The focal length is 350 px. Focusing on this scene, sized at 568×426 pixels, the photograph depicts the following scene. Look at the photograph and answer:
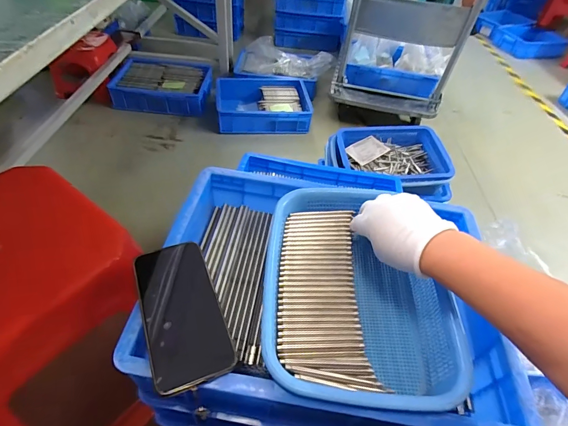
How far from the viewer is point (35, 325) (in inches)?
16.09

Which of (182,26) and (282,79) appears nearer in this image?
(282,79)

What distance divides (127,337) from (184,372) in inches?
2.78

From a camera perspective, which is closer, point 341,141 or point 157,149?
point 341,141

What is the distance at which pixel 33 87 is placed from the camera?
154.2 centimetres

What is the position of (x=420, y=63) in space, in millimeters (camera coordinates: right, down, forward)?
(564, -616, 1429)

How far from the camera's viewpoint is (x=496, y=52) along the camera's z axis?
2.268m

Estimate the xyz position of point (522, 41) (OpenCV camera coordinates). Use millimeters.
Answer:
(1546, -1115, 2242)

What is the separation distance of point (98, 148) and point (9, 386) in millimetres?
1096

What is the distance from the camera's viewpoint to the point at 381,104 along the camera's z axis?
1.443 meters

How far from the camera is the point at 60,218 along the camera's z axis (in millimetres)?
512

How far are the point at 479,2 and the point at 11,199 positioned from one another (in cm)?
136.8

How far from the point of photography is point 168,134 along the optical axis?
4.661 ft

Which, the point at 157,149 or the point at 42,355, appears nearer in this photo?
the point at 42,355

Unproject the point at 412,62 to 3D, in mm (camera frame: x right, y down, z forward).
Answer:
(531, -626, 1433)

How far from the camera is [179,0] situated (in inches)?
75.33

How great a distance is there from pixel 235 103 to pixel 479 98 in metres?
1.265

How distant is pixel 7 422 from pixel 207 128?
121.8 centimetres

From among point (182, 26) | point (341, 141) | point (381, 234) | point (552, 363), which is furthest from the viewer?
point (182, 26)

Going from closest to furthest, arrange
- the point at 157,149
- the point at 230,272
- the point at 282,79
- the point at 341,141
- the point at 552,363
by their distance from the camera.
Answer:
the point at 552,363 → the point at 230,272 → the point at 341,141 → the point at 157,149 → the point at 282,79

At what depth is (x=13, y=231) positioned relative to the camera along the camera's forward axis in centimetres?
48.4

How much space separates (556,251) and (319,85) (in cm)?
123.0

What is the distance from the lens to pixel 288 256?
0.454 m
